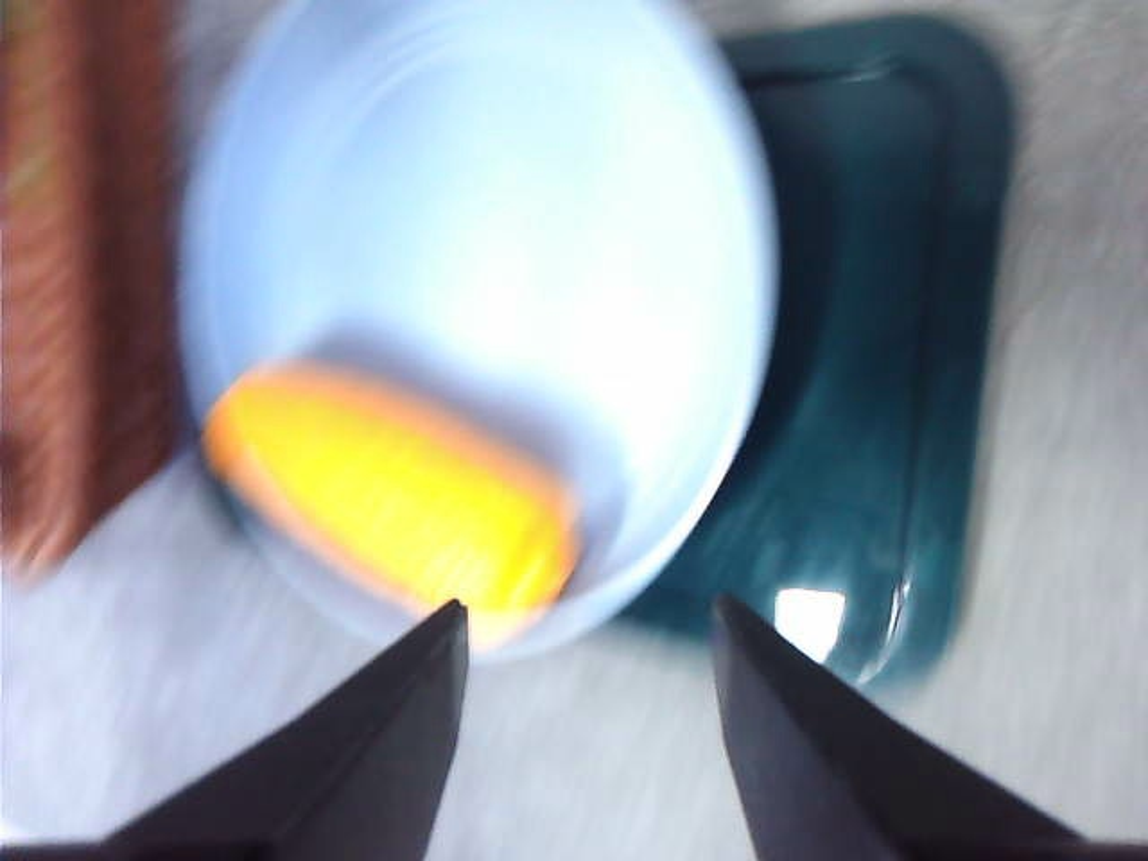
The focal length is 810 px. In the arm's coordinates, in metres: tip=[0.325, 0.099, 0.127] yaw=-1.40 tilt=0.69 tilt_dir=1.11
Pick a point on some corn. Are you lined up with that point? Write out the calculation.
Corn: at (395, 492)
Where the gripper would land if lowered vertically: (802, 552)
Gap right in the image ~ -0.098 m
Gap up in the image ~ 0.013 m
Image right, in the arm's axes = (cos(yaw), sin(yaw)) = (cos(-1.40), sin(-1.40)) = (0.170, -0.985)
Image up, in the arm's axes = (-sin(yaw), cos(yaw)) = (0.985, 0.170)
Move = gap right * image right + gap up * image up = -0.098 * (0.170, -0.985) + 0.013 * (0.985, 0.170) = (-0.004, 0.099) m
Goal = tip + move = (0.325, 0.099) + (-0.004, 0.099) = (0.321, 0.198) m
Distance to move = sqrt((-0.004)**2 + 0.099**2) = 0.099 m
Lined up (within 0.02 m)? 0.099 >= 0.02, so no
